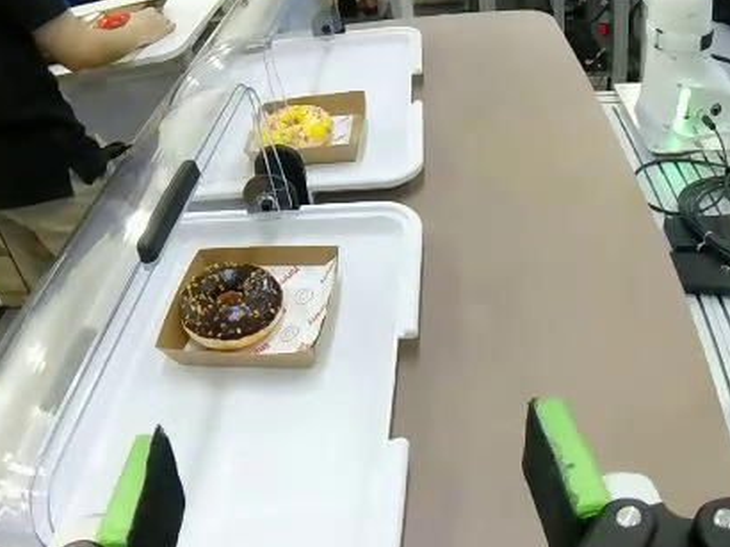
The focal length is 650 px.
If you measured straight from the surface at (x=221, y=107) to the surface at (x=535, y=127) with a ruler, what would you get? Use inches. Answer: 16.8 inches.
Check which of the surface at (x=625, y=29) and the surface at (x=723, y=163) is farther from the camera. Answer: The surface at (x=625, y=29).
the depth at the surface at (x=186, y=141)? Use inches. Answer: 18.6 inches.
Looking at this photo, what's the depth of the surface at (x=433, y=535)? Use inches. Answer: 16.3 inches.
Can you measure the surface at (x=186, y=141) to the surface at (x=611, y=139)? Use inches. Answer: 20.4 inches.
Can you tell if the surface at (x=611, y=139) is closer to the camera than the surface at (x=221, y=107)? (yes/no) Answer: No.
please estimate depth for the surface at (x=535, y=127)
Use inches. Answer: 30.6 inches.
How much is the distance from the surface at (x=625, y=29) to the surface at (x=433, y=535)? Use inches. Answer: 99.8 inches.
